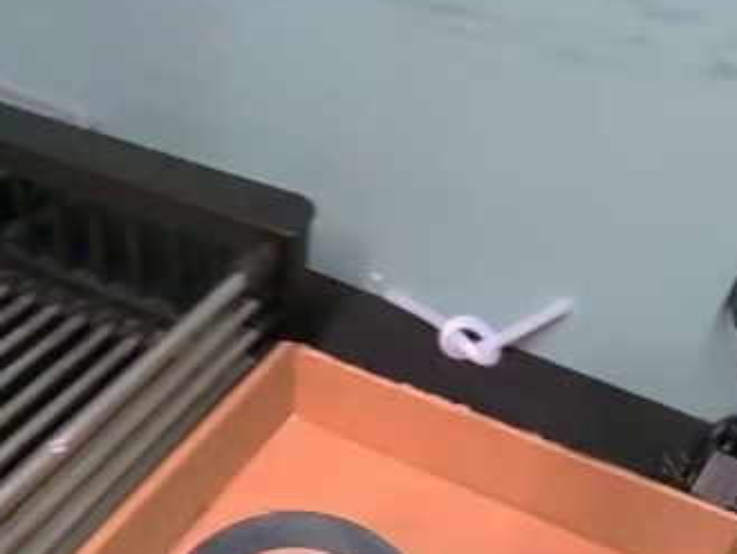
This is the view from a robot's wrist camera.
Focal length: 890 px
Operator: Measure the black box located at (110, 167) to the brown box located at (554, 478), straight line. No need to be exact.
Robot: 24 centimetres
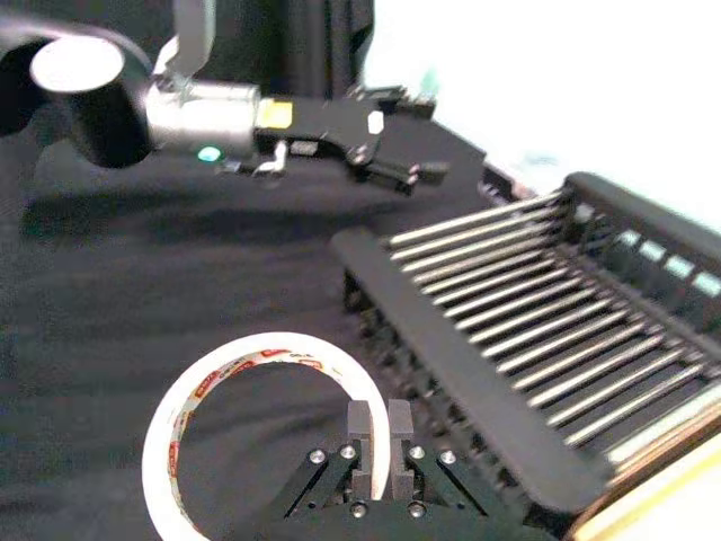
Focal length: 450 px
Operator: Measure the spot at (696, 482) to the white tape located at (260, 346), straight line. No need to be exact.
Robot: 27 centimetres
